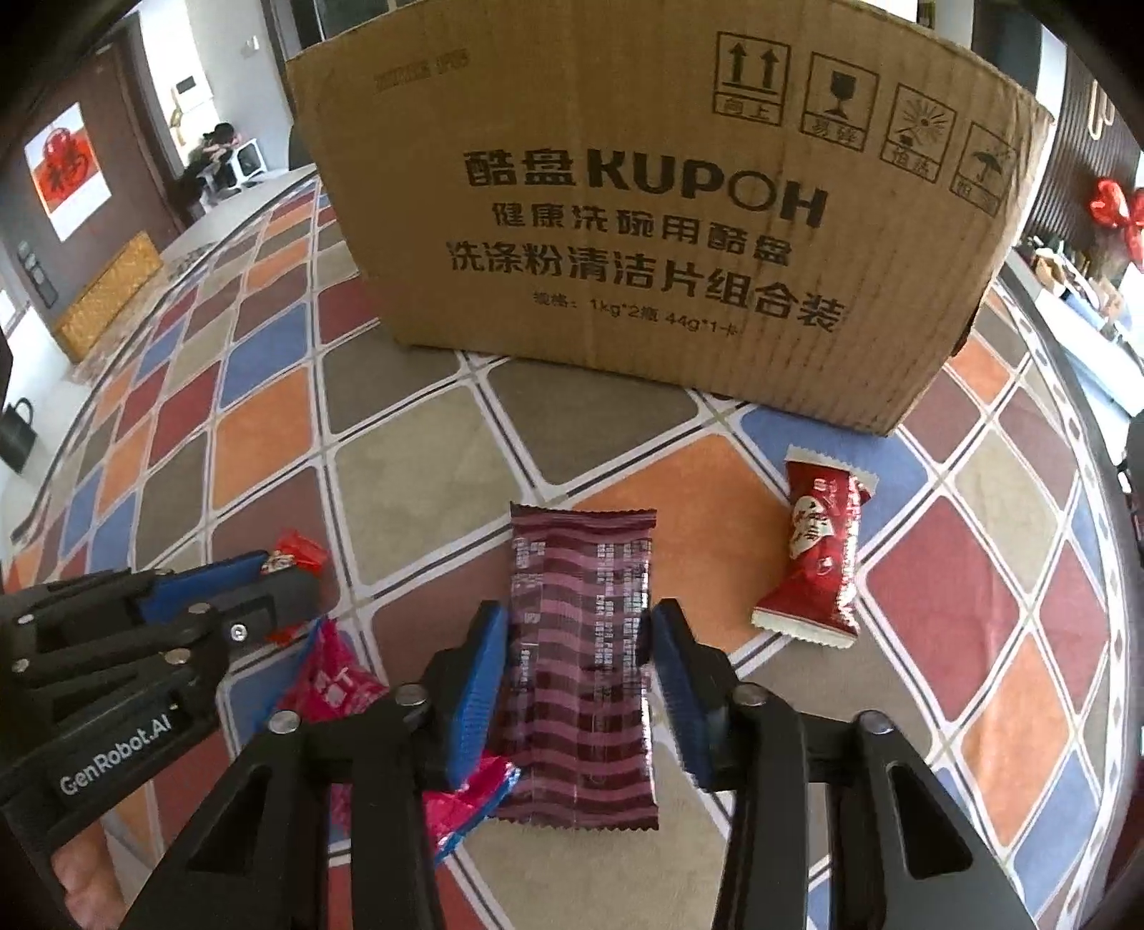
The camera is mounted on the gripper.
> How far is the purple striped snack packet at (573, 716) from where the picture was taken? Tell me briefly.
10.8cm.
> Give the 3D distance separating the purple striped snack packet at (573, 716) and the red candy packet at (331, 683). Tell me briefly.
Roughly 7.1cm.
